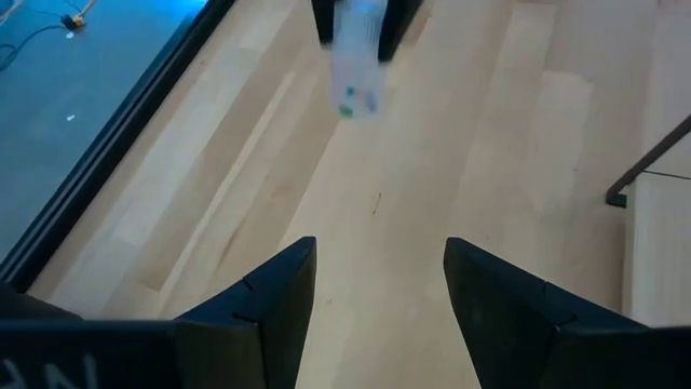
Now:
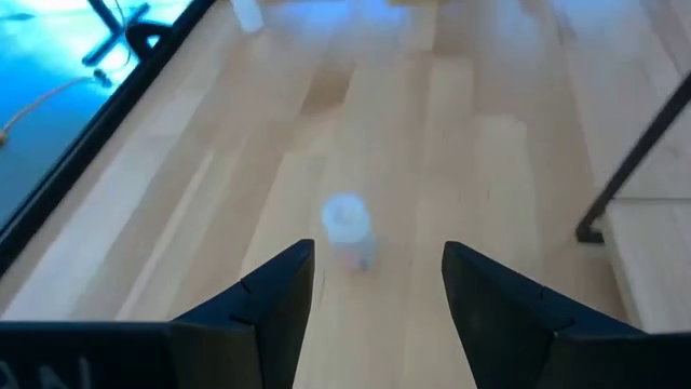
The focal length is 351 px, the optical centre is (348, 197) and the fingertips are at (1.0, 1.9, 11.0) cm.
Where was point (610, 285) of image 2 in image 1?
[619, 246]
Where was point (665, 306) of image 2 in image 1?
[658, 272]
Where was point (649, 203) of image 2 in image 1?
[677, 181]
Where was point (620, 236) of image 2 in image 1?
[639, 206]
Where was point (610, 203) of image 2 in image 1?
[640, 175]
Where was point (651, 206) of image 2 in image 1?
[678, 185]
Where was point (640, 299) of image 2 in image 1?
[638, 264]
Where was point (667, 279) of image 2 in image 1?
[668, 248]
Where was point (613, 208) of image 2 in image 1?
[642, 180]
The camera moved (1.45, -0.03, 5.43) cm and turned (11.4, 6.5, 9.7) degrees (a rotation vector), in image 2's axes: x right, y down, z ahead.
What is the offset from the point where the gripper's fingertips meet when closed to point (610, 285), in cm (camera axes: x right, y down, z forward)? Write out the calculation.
In image 1: (619, 246)
Lens distortion: small
With the camera's turn undone = (619, 246) rotated by (-11.4, -6.5, -9.7) degrees = (578, 271)
Parallax in x = 578 - 610 = -32 px
Pixels from centre = 578 - 348 = 230 px
Depth = (focal length · move right - pixels from centre · move ahead) / parallax = (351 · 1.45 - 230 · 5.43) / (-32) = (508.95 - 1248.9) / (-32) = -739.95 / (-32) = 23.1 cm
Right of the camera ≈ 17.5 cm
Down from the camera ≈ 5.9 cm
Offset = (right, down, depth) - fingertips = (17.5, 5.9, 23.1) - (1.0, 1.9, 11.0) = (16.5, 4.0, 12.1) cm
Between the fingers? no
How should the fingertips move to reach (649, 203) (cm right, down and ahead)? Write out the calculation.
In image 1: (677, 181)
Lens distortion: small
With the camera's turn undone = (677, 181) rotated by (-11.4, -6.5, -9.7) degrees = (607, 202)
Parallax in x = 607 - 649 = -42 px
Pixels from centre = 607 - 348 = 259 px
Depth = (focal length · move right - pixels from centre · move ahead) / parallax = (351 · 1.45 - 259 · 5.43) / (-42) = (508.95 - 1406.37) / (-42) = -897.42 / (-42) = 21.4 cm
Right of the camera ≈ 18.6 cm
Down from the camera ≈ 0.4 cm
Offset = (right, down, depth) - fingertips = (18.6, 0.4, 21.4) - (1.0, 1.9, 11.0) = (17.6, -1.5, 10.4) cm
Between the fingers? no
